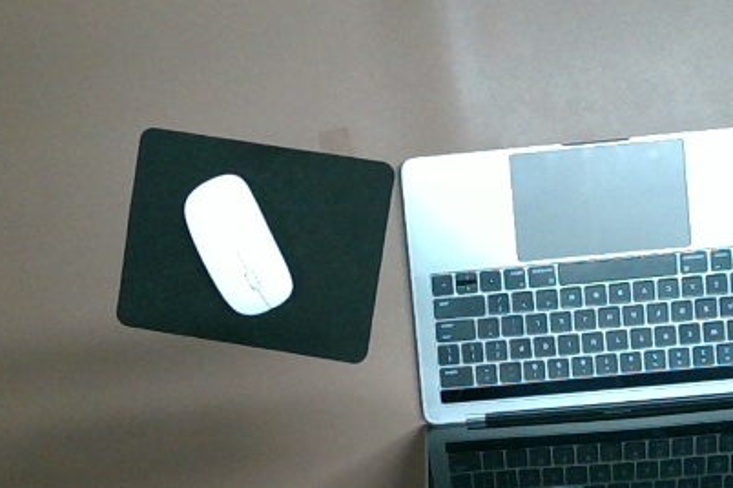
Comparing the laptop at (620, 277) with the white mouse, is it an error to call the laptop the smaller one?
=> yes
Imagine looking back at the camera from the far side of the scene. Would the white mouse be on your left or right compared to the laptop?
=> right
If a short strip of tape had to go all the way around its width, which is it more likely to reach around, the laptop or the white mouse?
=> the white mouse
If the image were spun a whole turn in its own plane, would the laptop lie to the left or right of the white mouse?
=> right
